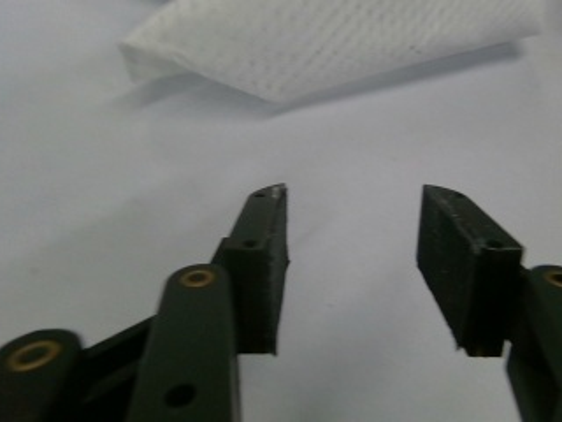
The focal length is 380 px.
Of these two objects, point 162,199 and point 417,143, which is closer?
point 162,199

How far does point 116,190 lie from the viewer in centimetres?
14.3

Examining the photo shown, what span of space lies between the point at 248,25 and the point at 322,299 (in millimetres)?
111

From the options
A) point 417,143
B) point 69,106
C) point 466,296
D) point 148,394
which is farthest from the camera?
point 417,143

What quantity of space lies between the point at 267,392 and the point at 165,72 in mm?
128

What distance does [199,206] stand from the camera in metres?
0.147

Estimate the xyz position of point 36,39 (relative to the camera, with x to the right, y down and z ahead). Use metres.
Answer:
(-0.097, -0.068, 0.160)

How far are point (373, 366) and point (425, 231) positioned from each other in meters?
0.066

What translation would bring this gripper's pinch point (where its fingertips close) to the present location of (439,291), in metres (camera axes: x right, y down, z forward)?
(0.017, 0.017, -0.023)

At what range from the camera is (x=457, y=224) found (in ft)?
0.258

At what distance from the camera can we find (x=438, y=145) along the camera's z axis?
0.597ft

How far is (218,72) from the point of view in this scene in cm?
15.8

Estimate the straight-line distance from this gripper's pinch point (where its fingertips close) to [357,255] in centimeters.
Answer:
4.6

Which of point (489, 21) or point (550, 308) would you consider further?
point (489, 21)

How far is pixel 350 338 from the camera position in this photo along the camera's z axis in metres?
0.140

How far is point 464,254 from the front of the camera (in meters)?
0.074

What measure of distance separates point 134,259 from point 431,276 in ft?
0.320

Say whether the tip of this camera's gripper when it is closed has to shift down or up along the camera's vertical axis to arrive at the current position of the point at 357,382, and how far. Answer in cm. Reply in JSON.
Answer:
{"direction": "down", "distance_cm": 5.9}

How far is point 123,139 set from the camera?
0.495ft

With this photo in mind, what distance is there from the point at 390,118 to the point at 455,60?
0.065m

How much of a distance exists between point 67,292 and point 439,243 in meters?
0.115

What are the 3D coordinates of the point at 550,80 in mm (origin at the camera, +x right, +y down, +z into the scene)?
(167, -81, 220)

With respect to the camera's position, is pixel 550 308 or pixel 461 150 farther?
pixel 461 150

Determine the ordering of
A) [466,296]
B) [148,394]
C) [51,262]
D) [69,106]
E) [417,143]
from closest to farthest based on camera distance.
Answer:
[148,394] < [466,296] < [51,262] < [69,106] < [417,143]

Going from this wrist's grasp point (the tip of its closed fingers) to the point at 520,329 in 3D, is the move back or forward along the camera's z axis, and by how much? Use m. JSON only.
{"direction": "back", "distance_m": 0.043}

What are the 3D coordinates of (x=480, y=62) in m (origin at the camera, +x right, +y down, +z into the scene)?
(0.116, -0.087, 0.211)

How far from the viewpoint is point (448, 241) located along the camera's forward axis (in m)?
0.082
